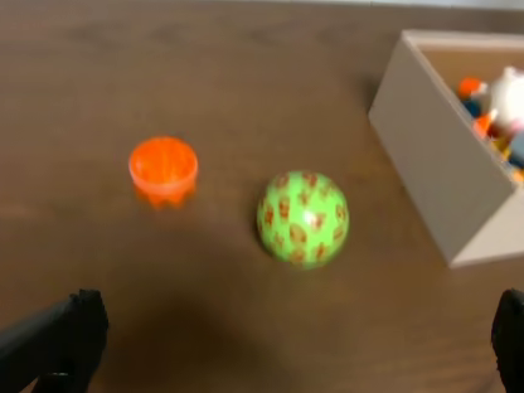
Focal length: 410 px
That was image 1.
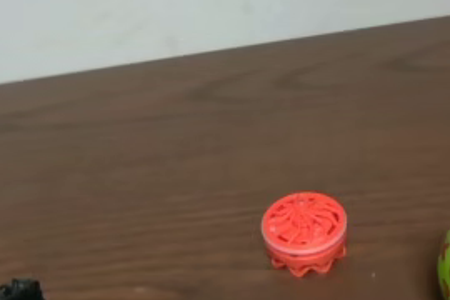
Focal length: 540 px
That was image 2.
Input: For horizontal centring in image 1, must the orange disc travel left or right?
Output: right
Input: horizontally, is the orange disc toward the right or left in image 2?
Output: right
